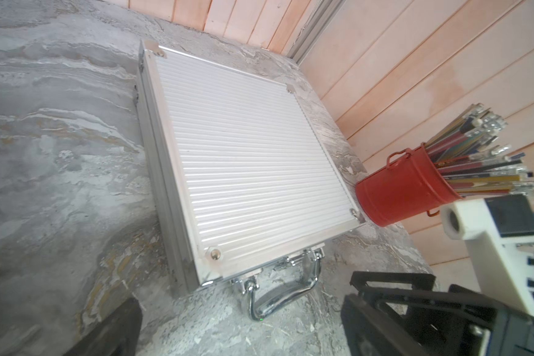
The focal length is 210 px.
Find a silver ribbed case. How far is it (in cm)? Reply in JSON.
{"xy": [249, 165], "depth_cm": 18.0}
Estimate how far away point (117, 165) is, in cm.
18.7
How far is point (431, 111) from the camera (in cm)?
41.0
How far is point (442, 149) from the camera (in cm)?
28.2
